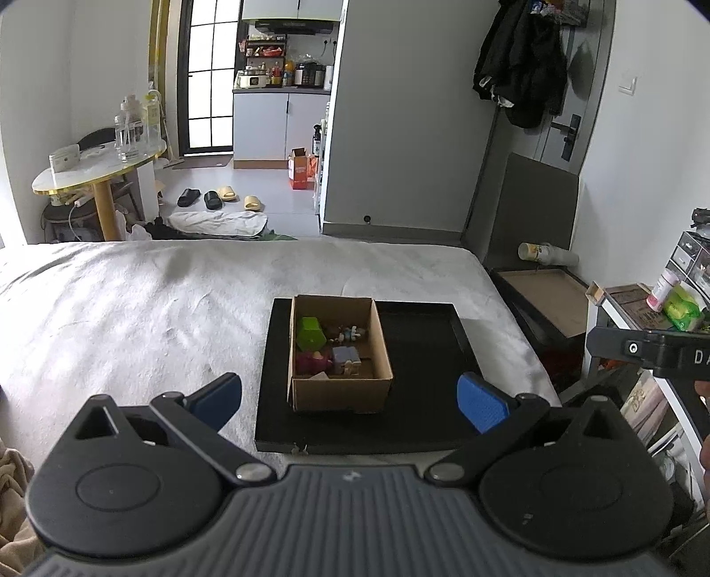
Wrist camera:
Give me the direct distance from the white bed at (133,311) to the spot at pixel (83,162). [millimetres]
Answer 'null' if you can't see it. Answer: 703 millimeters.
